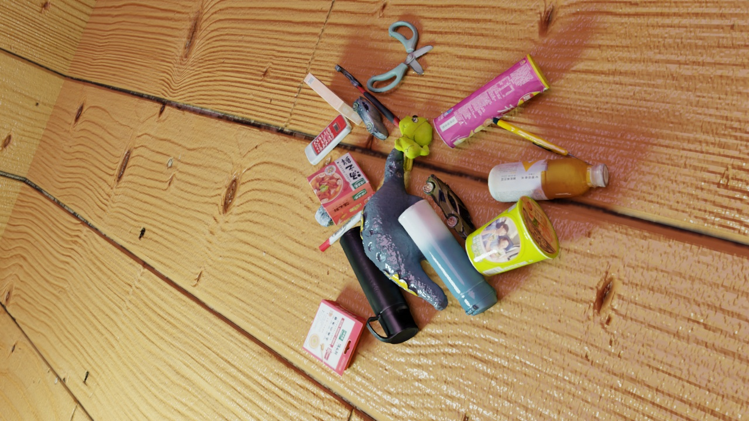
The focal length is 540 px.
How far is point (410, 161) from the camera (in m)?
1.115
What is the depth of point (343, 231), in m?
1.165
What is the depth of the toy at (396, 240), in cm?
103.2
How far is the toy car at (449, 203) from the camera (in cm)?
99.3
